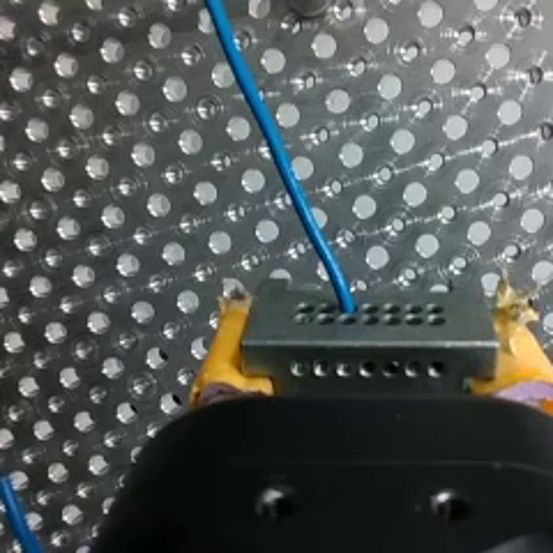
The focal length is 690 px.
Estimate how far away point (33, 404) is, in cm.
30.0
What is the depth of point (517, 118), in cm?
25.2
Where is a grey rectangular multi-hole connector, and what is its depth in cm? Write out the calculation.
Position in the image: (413, 344)
Edge pixels: (245, 337), (494, 337)
Apparent size = 494 - 245 = 249 px
Actual size ~ 4.4 cm
Depth = focal length * actual size / apparent size = 690 * 4.4 / 249 = 12.2 cm
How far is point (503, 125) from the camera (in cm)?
25.3
